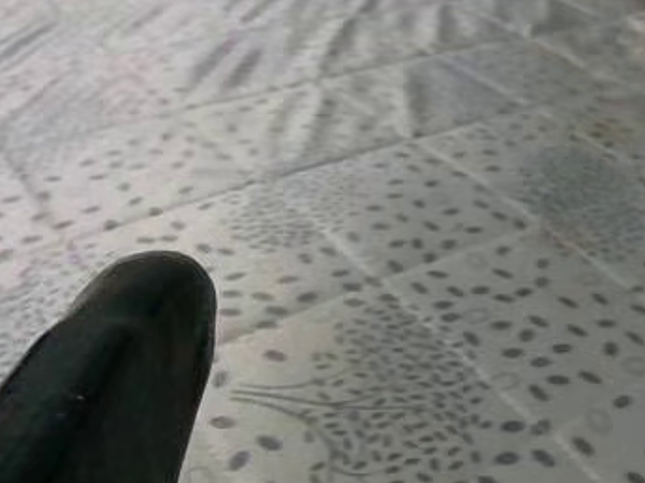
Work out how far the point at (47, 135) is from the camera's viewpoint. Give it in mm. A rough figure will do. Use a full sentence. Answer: The range from the camera to the point at (47, 135) is 454 millimetres.
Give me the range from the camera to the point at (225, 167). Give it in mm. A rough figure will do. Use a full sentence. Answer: The range from the camera to the point at (225, 167) is 421 millimetres.
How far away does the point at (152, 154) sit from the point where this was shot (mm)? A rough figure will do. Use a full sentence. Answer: The picture puts the point at (152, 154) at a depth of 434 millimetres.
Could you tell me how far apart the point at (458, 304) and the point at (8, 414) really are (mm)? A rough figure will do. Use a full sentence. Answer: As the crow flies, the point at (458, 304) to the point at (8, 414) is 272 millimetres.
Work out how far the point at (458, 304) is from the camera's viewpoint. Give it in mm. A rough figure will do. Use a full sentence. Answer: In camera coordinates, the point at (458, 304) has a depth of 325 millimetres.
